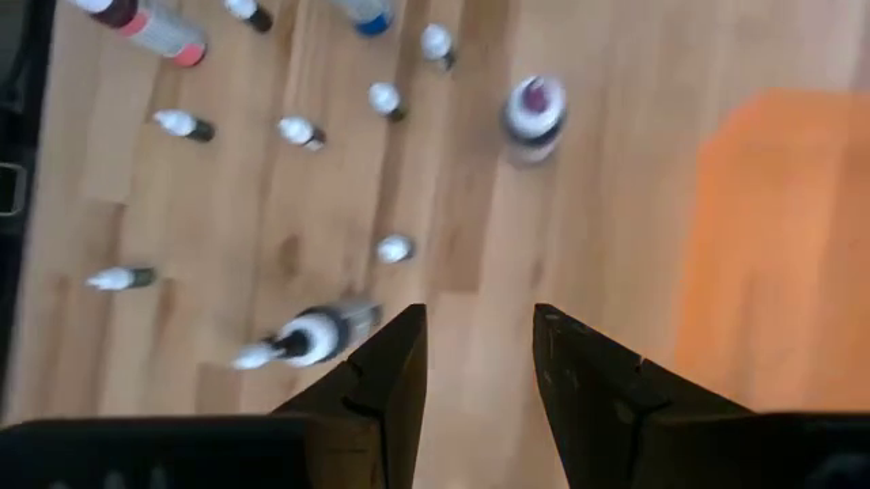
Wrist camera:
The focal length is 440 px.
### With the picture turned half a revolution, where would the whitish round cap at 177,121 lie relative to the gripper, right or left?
right

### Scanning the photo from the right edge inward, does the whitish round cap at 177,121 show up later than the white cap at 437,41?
yes

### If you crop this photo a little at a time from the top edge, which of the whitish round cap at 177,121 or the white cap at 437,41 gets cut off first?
the white cap

